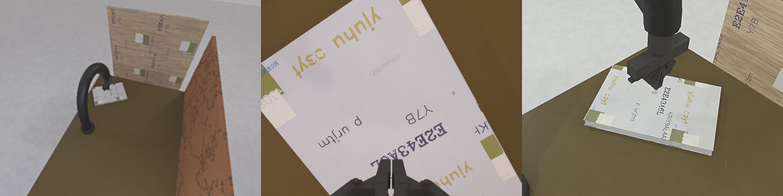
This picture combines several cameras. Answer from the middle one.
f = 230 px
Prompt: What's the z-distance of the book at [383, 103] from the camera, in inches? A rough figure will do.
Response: 8 inches

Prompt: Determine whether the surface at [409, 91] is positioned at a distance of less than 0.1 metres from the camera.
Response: no

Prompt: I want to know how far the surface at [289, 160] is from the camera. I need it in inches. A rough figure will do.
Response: 10 inches

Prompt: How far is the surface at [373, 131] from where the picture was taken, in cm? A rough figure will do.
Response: 22 centimetres

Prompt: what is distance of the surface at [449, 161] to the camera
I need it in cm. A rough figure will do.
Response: 23 centimetres

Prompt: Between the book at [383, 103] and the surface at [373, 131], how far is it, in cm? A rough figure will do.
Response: 3 centimetres

